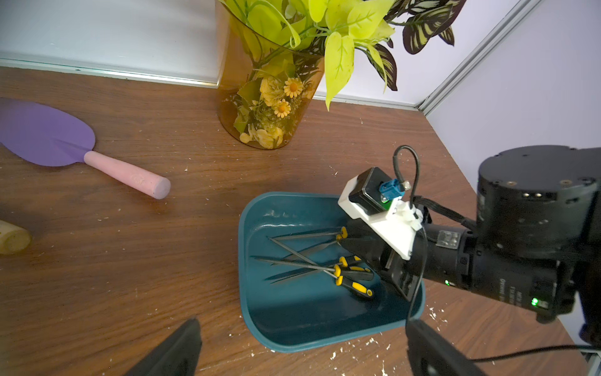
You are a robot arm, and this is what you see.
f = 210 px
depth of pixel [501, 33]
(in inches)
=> 20.7 in
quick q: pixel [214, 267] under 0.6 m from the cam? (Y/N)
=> Y
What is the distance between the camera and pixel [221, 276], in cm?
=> 26.4 cm
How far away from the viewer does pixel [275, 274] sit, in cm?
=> 28.7 cm
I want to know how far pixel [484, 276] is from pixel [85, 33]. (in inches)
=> 22.4 in
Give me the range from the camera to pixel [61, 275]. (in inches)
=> 8.3 in
